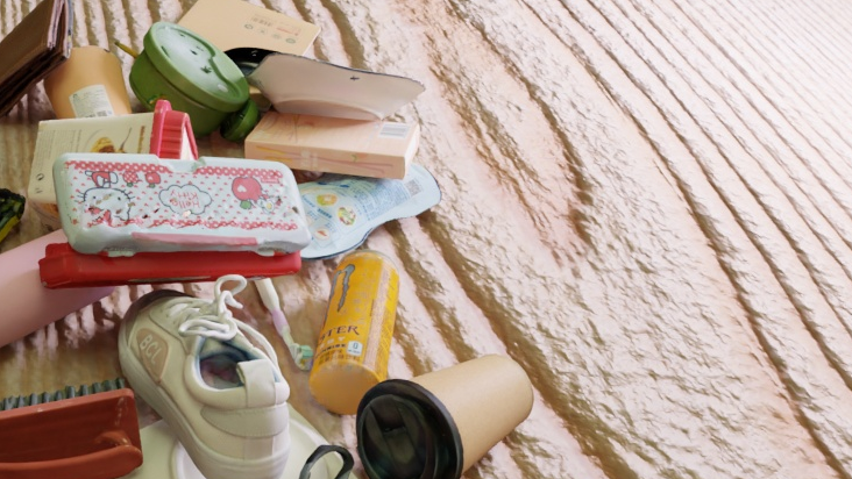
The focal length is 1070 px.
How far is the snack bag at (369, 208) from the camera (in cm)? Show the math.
Edges: (305, 212), (441, 197)
Actual size ≈ 12.9 cm
Apparent size = √((441 - 305)² + (212 - 197)²) = 137 px
Distance from the camera = focal length × actual size / apparent size = 1070 × 12.9 / 137 = 100.8 cm
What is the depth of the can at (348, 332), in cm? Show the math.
Edges: (378, 251), (338, 414)
Actual size ≈ 13.6 cm
Apparent size = √((378 - 338)² + (414 - 251)²) = 168 px
Distance from the camera = focal length × actual size / apparent size = 1070 × 13.6 / 168 = 86.6 cm
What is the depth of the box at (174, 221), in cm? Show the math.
Edges: (48, 245), (307, 245)
Actual size ≈ 19.6 cm
Apparent size = 307 - 48 = 259 px
Distance from the camera = focal length × actual size / apparent size = 1070 × 19.6 / 259 = 81.0 cm
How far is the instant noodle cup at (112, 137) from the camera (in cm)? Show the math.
Edges: (26, 196), (189, 116)
Actual size ≈ 15.3 cm
Apparent size = √((189 - 26)² + (196 - 116)²) = 182 px
Distance from the camera = focal length × actual size / apparent size = 1070 × 15.3 / 182 = 90.0 cm
